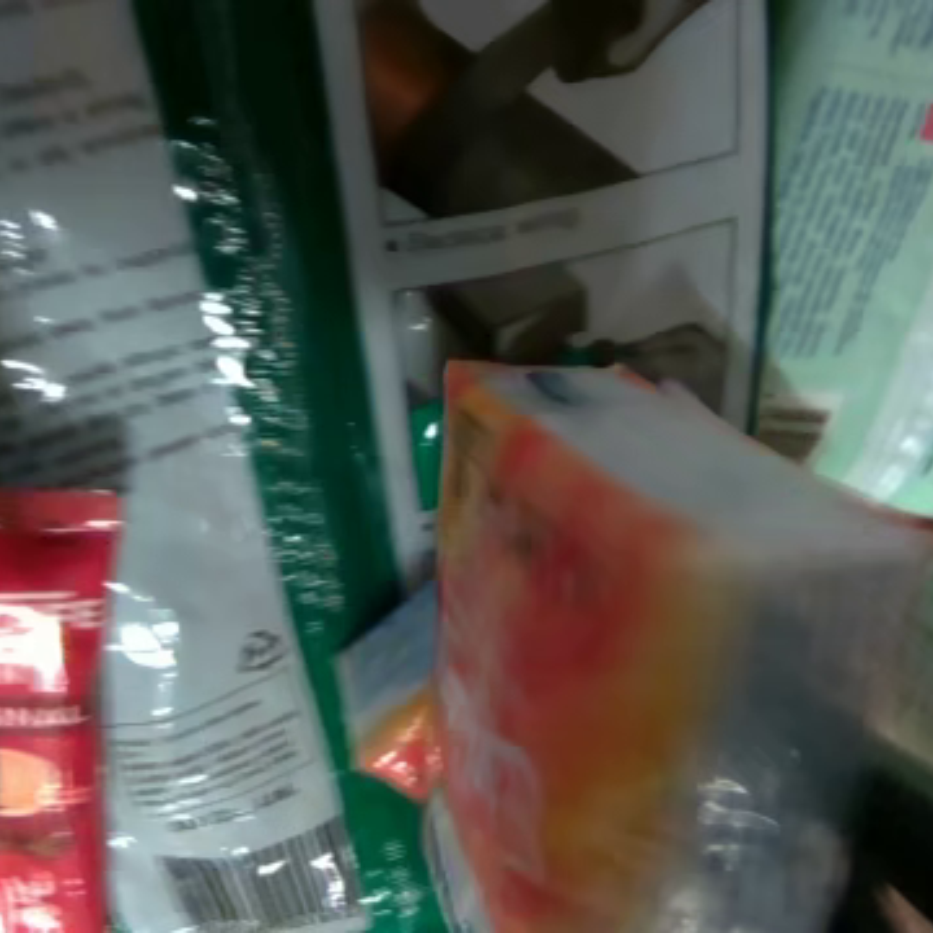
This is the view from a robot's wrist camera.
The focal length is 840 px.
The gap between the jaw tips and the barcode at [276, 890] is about 9 cm.
